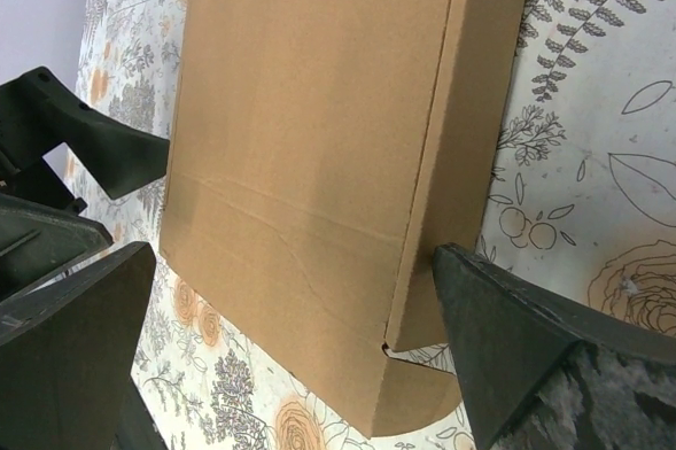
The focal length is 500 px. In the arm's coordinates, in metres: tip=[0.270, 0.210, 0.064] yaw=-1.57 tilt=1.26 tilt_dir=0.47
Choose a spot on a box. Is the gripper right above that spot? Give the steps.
Box: at (349, 46)
Going straight down, the gripper lands at: (359, 254)
Gap right in the picture ≈ -0.001 m
Gap up in the picture ≈ 0.073 m
Picture right, in the arm's axes = (cos(yaw), sin(yaw)) = (cos(-1.57), sin(-1.57)) = (0.001, -1.000)
Picture up, in the arm's axes = (-sin(yaw), cos(yaw)) = (1.000, 0.001)
Move = gap right × picture right + gap up × picture up = -0.001 × (0.001, -1.000) + 0.073 × (1.000, 0.001) = (0.073, 0.001) m
Goal = tip + move = (0.270, 0.210) + (0.073, 0.001) = (0.343, 0.211) m
Distance to move = √(0.073² + 0.001²) = 0.073 m
Lined up (within 0.02 m)? 0.073 ≥ 0.02, so no
